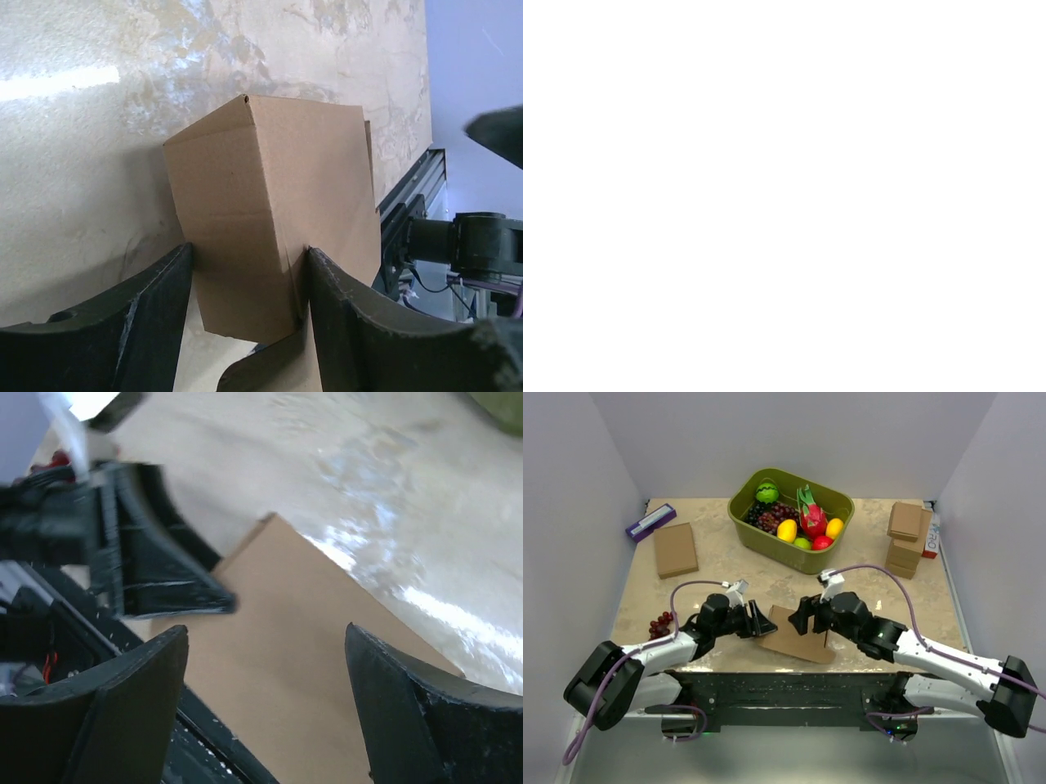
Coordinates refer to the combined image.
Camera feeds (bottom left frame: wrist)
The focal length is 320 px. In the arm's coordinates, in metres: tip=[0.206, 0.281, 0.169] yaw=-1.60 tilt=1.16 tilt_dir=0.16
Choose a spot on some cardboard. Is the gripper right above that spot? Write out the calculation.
Cardboard: at (302, 670)
Where the gripper would land: (316, 645)
Offset right in the picture ~ -0.010 m
Offset up in the picture ~ -0.017 m
Picture right, in the arm's axes = (cos(yaw), sin(yaw)) = (cos(-1.60), sin(-1.60)) = (-0.029, -1.000)
Picture up, in the arm's axes = (-sin(yaw), cos(yaw)) = (1.000, -0.029)
Move = offset right * picture right + offset up * picture up = -0.010 * (-0.029, -1.000) + (-0.017) * (1.000, -0.029) = (-0.017, 0.010) m
Goal = tip + move = (0.206, 0.281) + (-0.017, 0.010) = (0.189, 0.291) m
Distance to move = sqrt((-0.017)**2 + 0.010**2) = 0.01972 m
Lined up (within 0.02 m)? 0.01972 < 0.02, so yes
